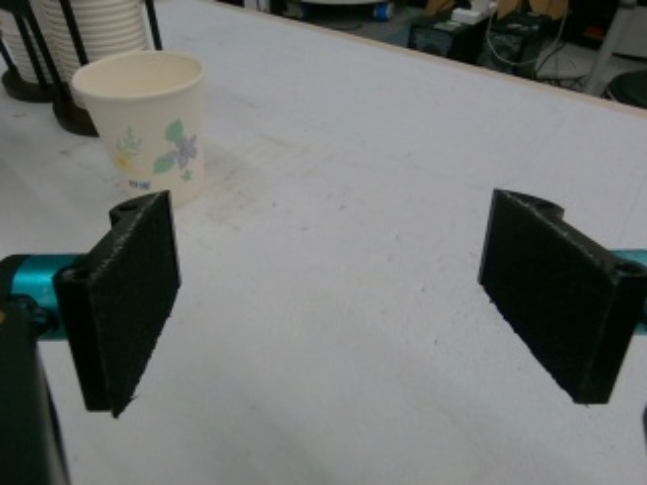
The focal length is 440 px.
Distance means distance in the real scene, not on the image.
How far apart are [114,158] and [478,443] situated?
241 mm

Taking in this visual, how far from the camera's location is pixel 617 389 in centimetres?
20.0

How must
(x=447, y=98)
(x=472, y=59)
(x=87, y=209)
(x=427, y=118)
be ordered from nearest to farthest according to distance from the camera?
(x=87, y=209) → (x=427, y=118) → (x=447, y=98) → (x=472, y=59)

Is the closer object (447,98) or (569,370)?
(569,370)

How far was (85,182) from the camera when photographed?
11.78 inches

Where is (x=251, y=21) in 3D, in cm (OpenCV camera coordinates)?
(-9.9, -30.3, 59.3)

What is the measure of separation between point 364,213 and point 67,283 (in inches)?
9.03

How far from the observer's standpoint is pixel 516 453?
0.176 m

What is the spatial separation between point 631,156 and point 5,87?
550 millimetres

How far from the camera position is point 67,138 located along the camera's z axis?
344 millimetres

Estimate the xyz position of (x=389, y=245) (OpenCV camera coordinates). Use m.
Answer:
(0.038, 0.002, 0.263)

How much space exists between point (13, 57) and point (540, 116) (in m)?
0.510

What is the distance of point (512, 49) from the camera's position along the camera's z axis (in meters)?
1.590

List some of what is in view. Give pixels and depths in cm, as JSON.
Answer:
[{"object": "cup", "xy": [146, 122], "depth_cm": 23.2}]

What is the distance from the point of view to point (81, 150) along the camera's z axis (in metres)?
0.331

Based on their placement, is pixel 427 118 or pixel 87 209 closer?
pixel 87 209

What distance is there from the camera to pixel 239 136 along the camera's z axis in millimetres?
355

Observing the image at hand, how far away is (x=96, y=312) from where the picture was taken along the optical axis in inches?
2.70
